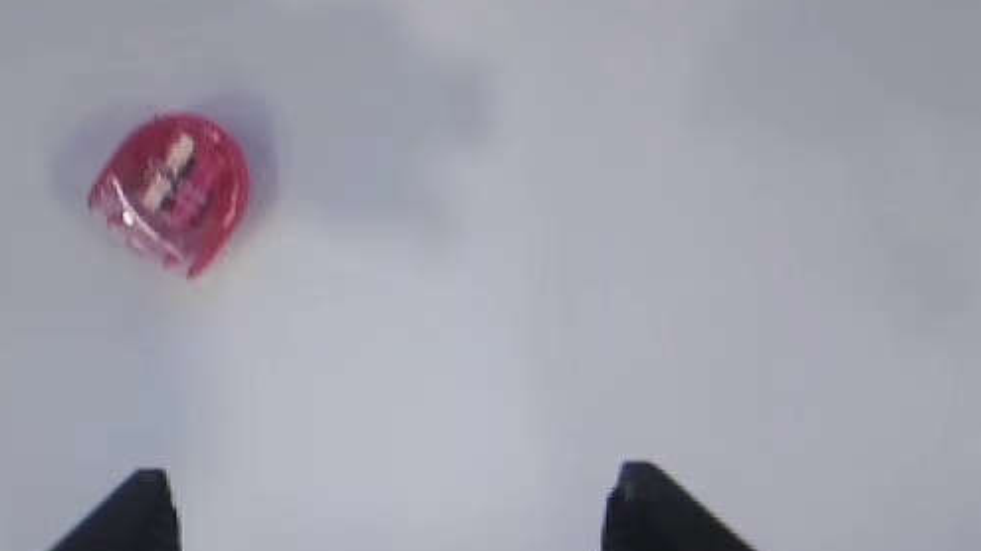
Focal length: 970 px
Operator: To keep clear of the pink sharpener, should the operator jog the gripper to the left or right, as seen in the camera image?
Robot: Right.
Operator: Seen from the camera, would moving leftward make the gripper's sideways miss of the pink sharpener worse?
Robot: No.
